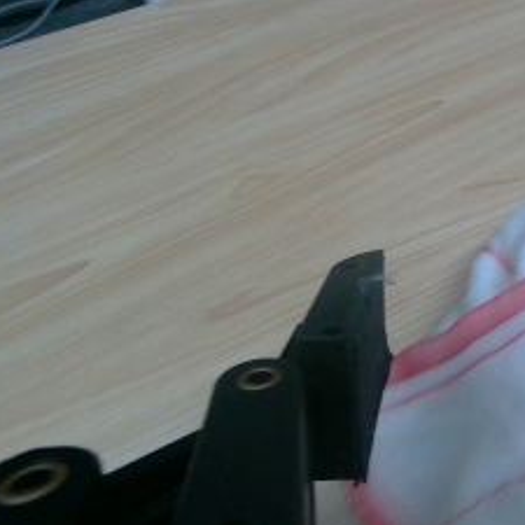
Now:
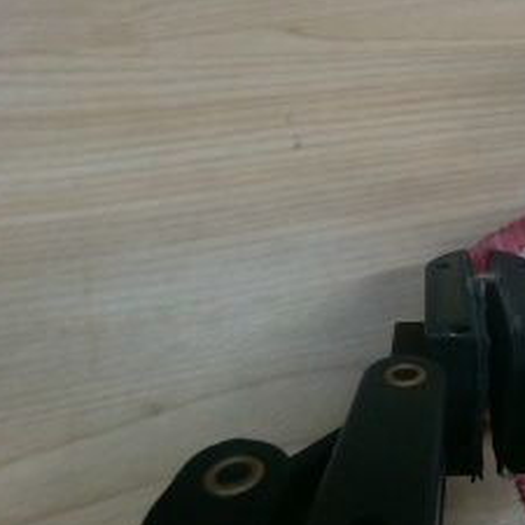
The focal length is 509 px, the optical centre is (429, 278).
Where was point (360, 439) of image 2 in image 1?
on the gripper
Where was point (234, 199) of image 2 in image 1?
out of view
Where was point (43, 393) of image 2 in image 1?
out of view
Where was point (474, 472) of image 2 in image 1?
on the gripper
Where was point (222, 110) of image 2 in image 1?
out of view
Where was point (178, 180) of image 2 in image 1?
out of view
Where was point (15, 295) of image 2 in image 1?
out of view
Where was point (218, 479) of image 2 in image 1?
on the gripper
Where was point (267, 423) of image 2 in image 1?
out of view
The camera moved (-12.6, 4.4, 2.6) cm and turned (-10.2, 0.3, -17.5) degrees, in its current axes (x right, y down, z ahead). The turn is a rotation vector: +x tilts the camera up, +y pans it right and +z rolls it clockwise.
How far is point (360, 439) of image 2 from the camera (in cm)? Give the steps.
In image 1: it moves with the camera, so can't triangulate
Estimated depth ≈ 6.0 cm
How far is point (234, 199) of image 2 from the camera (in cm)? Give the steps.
In image 1: out of view, so can't triangulate
Estimated depth ≈ 12.1 cm
